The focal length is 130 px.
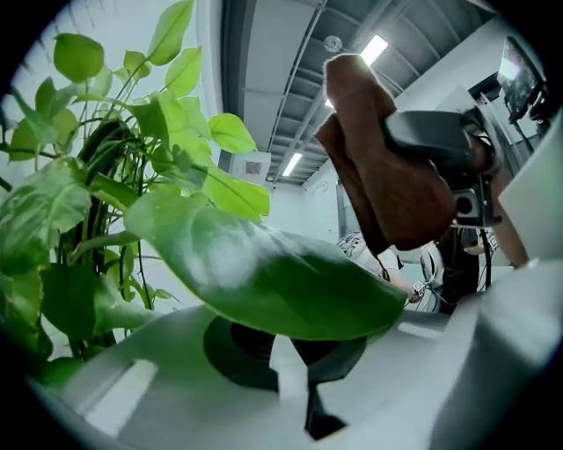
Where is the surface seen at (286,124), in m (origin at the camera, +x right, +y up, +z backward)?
(0.110, 1.986, -2.312)

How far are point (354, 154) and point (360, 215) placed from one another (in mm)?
55

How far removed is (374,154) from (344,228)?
122.86 inches

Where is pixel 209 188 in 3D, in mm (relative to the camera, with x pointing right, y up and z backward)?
(-116, 56, -198)

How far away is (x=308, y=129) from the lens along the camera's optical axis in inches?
93.75

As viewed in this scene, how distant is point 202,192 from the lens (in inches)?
8.40

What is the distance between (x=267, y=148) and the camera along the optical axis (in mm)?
2580

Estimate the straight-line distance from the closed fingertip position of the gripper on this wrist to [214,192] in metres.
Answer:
0.180

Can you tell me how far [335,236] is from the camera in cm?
300.6

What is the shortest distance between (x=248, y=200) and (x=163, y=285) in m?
1.070

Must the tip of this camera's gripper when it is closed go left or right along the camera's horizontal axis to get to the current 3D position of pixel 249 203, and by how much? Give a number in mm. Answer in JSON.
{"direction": "left", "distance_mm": 56}

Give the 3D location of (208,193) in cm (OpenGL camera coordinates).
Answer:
(-12.5, 5.0, -20.8)

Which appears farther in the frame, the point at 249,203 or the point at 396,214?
the point at 249,203

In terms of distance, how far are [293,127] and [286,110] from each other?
1.440 feet

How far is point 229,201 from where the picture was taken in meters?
0.203

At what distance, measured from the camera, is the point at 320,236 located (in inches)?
142.13

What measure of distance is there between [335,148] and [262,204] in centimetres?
13.1

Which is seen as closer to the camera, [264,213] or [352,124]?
[352,124]

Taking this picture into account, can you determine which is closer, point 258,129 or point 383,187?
point 383,187

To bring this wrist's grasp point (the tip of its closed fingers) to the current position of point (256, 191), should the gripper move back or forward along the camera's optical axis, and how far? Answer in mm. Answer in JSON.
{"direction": "forward", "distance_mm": 72}

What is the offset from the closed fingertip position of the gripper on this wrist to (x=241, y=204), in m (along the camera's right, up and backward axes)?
(-0.069, 0.082, -0.091)

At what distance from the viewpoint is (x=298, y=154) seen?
113.70 inches

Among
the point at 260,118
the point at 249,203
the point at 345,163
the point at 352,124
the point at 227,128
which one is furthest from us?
the point at 260,118

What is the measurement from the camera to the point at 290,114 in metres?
2.070

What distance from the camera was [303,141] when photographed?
2.690m

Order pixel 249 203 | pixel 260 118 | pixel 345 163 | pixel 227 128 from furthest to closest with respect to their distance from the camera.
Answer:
pixel 260 118, pixel 227 128, pixel 249 203, pixel 345 163
